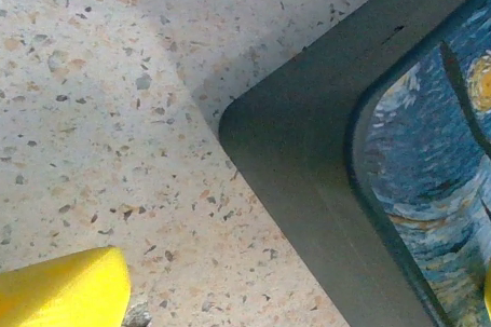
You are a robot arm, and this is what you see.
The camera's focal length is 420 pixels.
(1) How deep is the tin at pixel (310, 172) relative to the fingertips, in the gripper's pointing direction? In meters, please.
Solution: 0.005
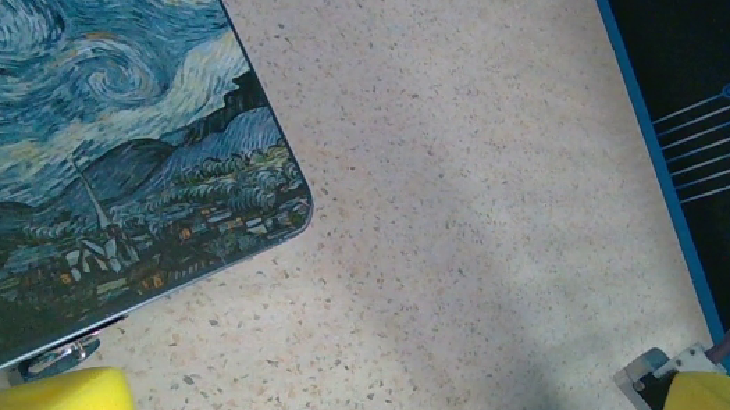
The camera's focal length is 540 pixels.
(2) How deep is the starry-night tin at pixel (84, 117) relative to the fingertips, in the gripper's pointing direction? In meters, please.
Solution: 0.084
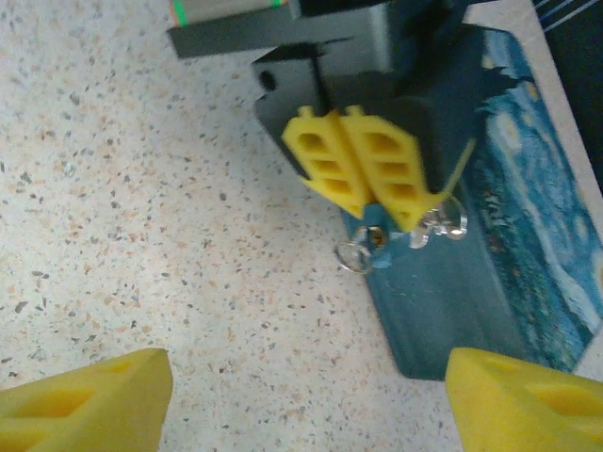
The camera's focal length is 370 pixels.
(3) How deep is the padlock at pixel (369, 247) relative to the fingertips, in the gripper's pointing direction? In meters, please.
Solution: 0.044
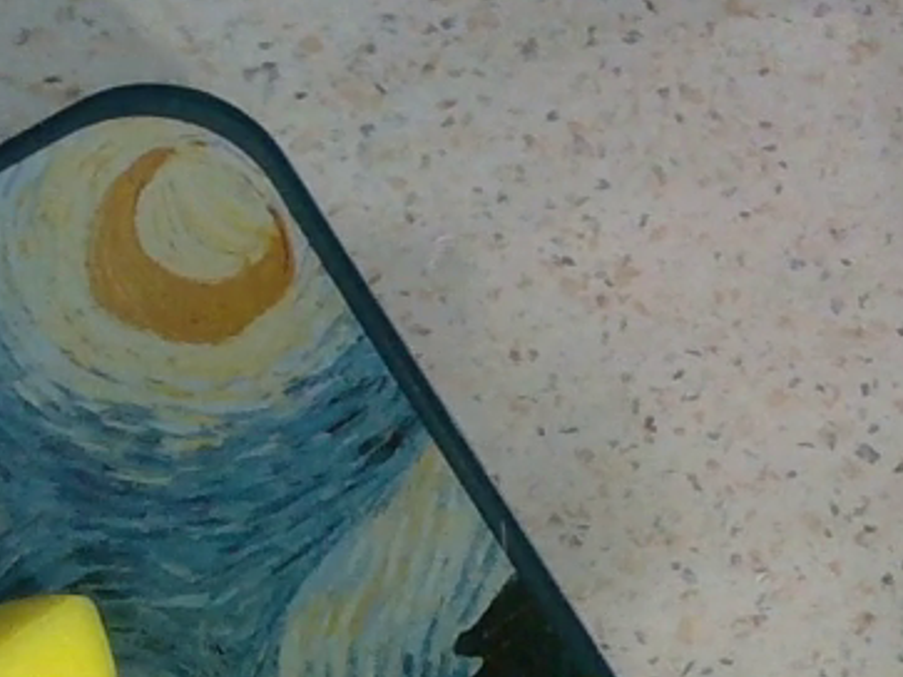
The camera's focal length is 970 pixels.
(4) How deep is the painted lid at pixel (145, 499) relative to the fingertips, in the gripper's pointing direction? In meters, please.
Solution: 0.008
